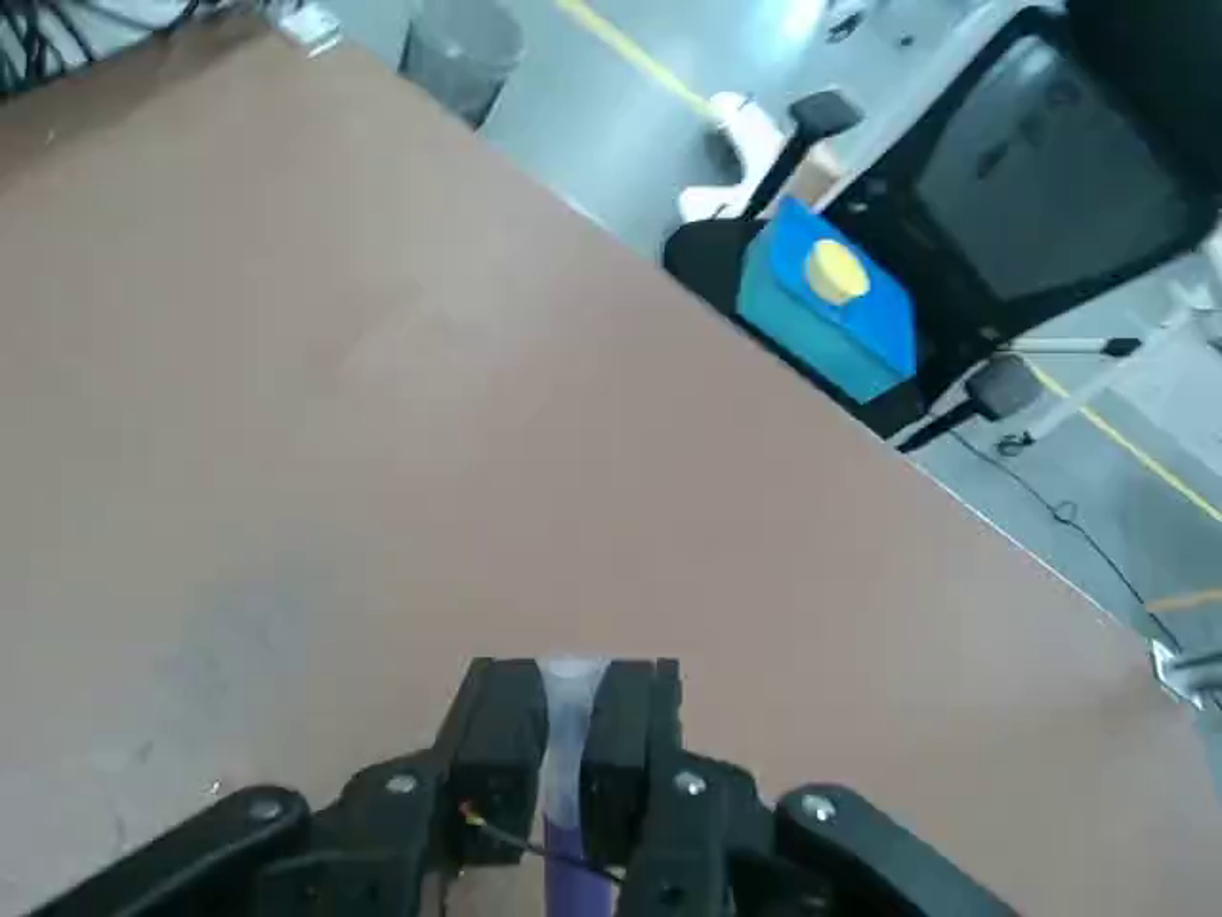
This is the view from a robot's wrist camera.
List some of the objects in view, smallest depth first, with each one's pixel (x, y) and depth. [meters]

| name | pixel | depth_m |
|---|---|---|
| yellow cylinder | [835, 274] | 1.251 |
| black office chair | [1077, 153] | 1.275 |
| gray trash can | [463, 52] | 1.621 |

